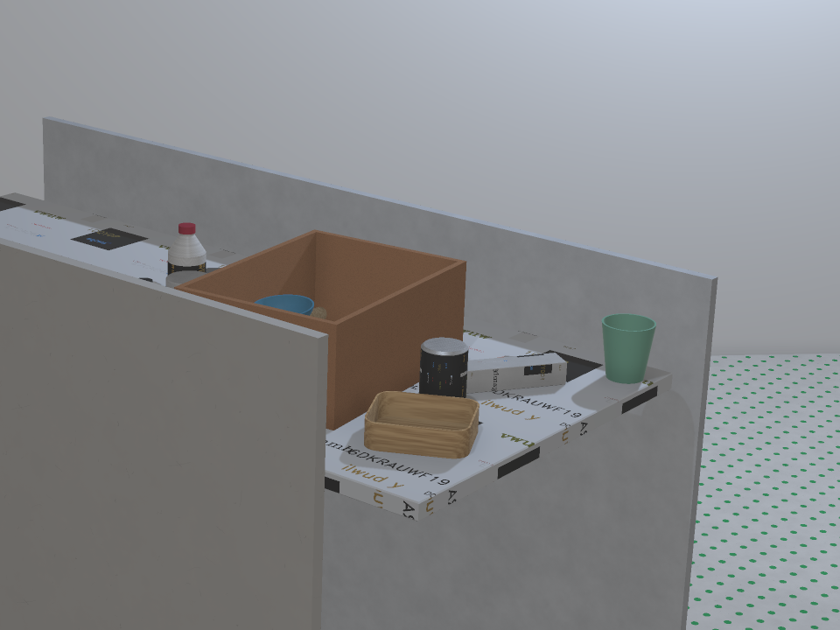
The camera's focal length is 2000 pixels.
Report the depth value at the tray at pixel [422, 424]. Use cm.
306
How far does the can at pixel [444, 367] lie from the point of view of this shot? Use cm.
307
What is the distance between the cup at pixel [626, 346] and the box at pixel [515, 373], measured point to point? Use cm.
19
Guess how far pixel [559, 360] is from the lens. Use cm.
326
Find the distance between the box at pixel [515, 373] and the camera. Use cm.
322
What distance is there between the tray at pixel [422, 424] and the can at pixel [444, 367]? Use cm.
9
Can you tell me which is farther away, pixel [469, 318] or pixel [449, 430]?
pixel [469, 318]
Could you estimate how far the cup at pixel [626, 346] is from the camera? Use cm.
324
